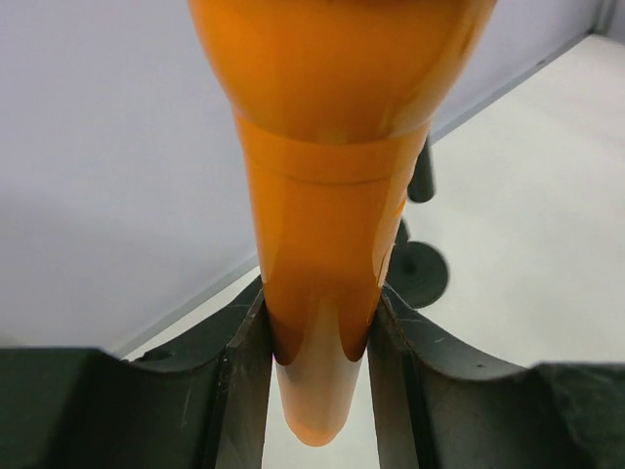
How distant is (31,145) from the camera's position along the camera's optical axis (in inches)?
17.17

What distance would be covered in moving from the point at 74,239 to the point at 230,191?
232 millimetres

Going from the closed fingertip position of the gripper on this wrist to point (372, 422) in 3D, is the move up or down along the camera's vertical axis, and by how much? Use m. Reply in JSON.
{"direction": "down", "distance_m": 0.224}

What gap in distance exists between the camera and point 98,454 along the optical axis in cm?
3.8

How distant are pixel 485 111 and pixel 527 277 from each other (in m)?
0.346

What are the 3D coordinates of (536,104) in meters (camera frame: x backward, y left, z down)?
(-0.681, -0.396, -0.236)

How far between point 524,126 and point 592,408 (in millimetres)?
748

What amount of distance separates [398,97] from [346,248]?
0.111 ft

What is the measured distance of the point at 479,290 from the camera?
53.8cm

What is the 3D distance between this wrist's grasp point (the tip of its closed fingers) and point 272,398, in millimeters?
466

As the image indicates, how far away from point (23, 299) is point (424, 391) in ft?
2.201

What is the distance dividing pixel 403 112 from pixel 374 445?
511 millimetres

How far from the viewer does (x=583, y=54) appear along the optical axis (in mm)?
708

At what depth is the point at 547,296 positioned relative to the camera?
503 millimetres

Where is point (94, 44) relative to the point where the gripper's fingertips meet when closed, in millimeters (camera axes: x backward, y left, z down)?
(-256, 241, -224)

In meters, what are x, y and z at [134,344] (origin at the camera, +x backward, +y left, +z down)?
(-0.700, 0.339, 0.202)

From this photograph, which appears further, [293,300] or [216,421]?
[293,300]

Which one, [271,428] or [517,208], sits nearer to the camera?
[271,428]

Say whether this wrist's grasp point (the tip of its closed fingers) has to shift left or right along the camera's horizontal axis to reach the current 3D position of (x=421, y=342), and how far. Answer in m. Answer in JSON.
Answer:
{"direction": "right", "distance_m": 0.022}

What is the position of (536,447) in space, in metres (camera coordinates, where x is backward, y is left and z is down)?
(-0.036, -0.021, 0.020)

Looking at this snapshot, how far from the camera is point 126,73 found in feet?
1.433

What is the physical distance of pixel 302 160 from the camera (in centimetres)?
6.2

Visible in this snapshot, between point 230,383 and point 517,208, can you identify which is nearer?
point 230,383

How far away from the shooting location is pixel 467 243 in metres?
0.582

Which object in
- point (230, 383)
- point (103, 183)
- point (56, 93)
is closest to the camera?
point (230, 383)

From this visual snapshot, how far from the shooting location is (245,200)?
637 millimetres

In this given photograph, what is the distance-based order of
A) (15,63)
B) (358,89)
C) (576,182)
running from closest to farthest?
(358,89)
(15,63)
(576,182)
